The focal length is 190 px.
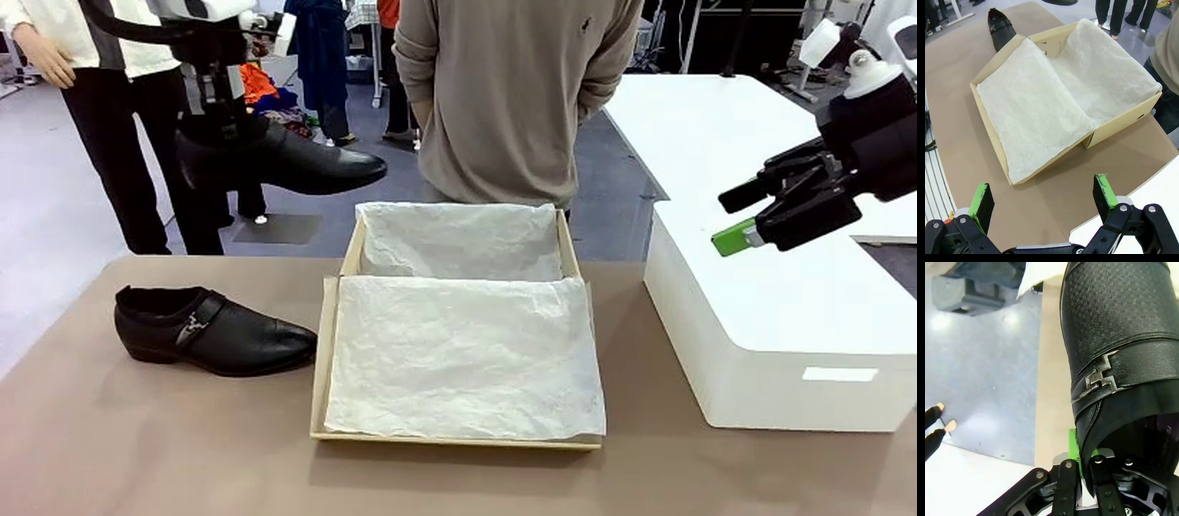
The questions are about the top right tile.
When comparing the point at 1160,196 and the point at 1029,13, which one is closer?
the point at 1160,196

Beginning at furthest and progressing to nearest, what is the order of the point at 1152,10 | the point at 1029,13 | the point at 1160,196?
the point at 1152,10, the point at 1029,13, the point at 1160,196

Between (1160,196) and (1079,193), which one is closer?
(1160,196)

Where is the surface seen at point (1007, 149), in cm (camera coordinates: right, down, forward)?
(-11.1, 5.6, 46.6)

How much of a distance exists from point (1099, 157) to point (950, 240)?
1.382 feet

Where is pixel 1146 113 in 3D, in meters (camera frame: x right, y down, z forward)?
(0.265, -0.040, 0.492)

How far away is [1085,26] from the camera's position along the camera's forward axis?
546 mm

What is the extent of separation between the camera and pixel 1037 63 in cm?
46.2

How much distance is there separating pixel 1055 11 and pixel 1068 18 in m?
0.26

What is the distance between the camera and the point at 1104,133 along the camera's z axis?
1.422ft

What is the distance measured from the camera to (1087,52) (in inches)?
21.38

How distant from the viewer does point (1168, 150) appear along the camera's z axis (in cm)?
46.6

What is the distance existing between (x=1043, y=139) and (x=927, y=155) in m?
0.50

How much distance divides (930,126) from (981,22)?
517 millimetres

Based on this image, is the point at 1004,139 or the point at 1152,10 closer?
the point at 1004,139

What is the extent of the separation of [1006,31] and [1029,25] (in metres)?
0.16

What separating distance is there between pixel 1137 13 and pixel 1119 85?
7.646 feet

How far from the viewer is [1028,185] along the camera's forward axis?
43.8 centimetres

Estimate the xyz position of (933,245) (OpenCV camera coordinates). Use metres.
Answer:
(-0.057, 0.057, 0.067)

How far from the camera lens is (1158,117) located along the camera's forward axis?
2.492ft

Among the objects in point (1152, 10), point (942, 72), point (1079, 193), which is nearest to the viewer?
point (1079, 193)

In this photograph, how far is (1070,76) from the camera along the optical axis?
0.58 m

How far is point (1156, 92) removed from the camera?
0.44 meters
